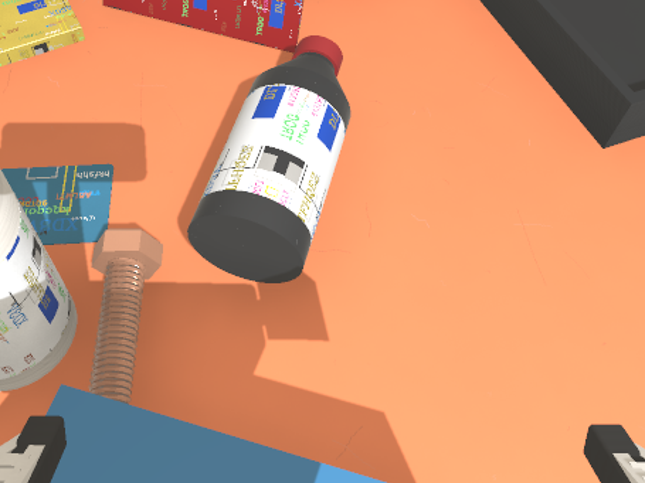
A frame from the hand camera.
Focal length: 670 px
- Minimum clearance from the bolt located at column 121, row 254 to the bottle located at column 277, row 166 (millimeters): 17
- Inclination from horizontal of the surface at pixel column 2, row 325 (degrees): 90
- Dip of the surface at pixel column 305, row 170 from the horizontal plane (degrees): 40
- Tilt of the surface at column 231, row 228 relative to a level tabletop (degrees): 90
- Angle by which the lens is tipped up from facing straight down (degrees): 31
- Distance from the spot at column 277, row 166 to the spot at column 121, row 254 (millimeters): 90
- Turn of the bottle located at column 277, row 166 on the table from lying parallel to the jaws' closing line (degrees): 74
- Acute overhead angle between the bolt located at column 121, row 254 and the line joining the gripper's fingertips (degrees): 88
